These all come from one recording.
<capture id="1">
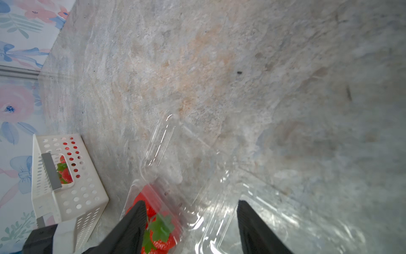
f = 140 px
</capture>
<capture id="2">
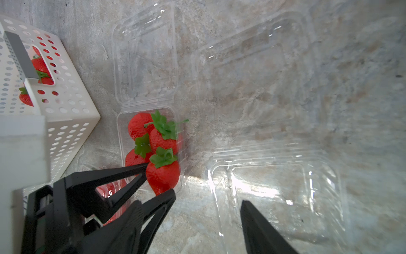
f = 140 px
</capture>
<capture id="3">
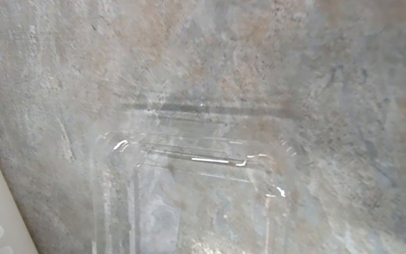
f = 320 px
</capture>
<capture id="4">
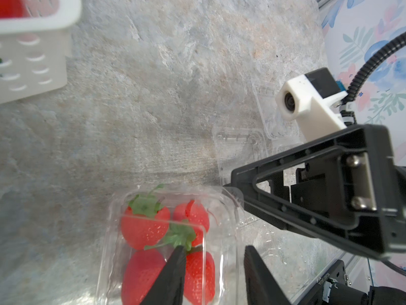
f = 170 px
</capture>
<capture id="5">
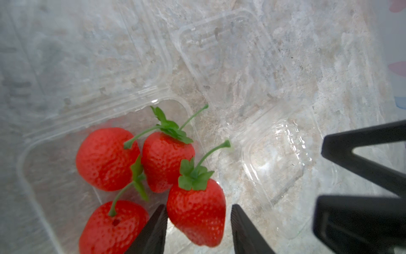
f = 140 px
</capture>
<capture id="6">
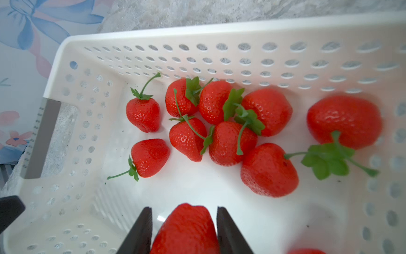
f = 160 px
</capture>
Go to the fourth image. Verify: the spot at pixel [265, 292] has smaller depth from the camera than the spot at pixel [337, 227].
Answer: Yes.
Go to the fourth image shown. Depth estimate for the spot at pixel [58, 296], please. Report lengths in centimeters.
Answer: 13.5 cm.
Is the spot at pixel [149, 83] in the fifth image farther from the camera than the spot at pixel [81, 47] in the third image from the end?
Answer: No.
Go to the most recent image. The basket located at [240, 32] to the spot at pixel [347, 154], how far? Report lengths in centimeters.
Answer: 9.8 cm.
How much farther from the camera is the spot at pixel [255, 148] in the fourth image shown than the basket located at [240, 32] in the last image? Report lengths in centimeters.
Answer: 17.9 cm.
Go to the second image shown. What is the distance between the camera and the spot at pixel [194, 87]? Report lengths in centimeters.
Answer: 17.6 cm.
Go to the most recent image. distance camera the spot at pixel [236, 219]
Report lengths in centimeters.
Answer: 15.7 cm.
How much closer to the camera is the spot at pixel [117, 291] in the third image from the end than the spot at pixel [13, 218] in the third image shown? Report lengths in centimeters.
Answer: 8.1 cm.
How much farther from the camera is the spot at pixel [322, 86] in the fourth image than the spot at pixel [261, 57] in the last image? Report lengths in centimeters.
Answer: 3.4 cm.
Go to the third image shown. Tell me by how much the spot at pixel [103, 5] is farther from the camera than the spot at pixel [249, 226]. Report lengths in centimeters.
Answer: 2.9 cm.
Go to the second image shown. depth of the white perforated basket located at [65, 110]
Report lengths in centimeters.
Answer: 21.4 cm.
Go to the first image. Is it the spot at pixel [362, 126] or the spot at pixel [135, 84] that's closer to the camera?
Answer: The spot at pixel [362, 126].
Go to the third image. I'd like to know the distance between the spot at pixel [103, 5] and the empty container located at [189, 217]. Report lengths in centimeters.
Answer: 10.9 cm.
